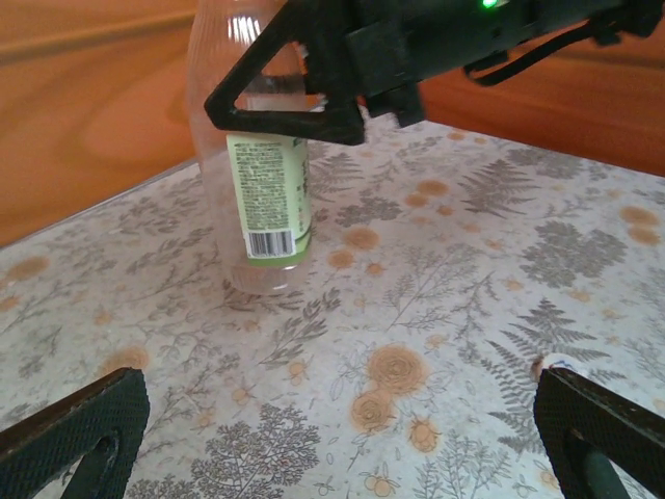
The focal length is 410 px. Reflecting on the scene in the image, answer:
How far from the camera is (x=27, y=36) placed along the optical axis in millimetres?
448

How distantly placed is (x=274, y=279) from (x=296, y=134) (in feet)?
0.375

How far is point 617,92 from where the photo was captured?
1.831ft

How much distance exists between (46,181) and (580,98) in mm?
747

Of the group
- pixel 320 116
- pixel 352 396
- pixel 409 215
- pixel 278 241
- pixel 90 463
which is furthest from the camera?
pixel 409 215

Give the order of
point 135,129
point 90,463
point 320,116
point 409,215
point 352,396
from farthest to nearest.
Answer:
point 135,129 > point 409,215 > point 352,396 > point 320,116 > point 90,463

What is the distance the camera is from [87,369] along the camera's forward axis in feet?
1.074

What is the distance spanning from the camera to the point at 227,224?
9.80 inches

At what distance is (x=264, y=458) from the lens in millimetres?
267

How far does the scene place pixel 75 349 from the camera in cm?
34.4

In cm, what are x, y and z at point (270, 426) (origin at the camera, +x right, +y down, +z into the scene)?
(-4.4, 12.5, 28.4)

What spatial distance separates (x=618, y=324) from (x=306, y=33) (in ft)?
1.139

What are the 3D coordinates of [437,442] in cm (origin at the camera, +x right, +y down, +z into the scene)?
(7.0, 13.0, 27.1)

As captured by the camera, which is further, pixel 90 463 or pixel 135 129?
pixel 135 129

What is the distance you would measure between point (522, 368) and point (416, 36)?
10.09 inches

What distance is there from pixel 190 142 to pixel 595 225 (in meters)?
0.585

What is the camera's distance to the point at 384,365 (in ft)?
1.051

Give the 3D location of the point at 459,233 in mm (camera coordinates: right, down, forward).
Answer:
(141, -17, 453)

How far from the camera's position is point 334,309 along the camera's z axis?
1.214 ft

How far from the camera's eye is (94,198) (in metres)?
0.567

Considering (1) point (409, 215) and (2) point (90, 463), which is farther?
(1) point (409, 215)

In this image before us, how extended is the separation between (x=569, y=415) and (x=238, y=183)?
0.187 m

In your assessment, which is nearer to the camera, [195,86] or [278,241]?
[195,86]
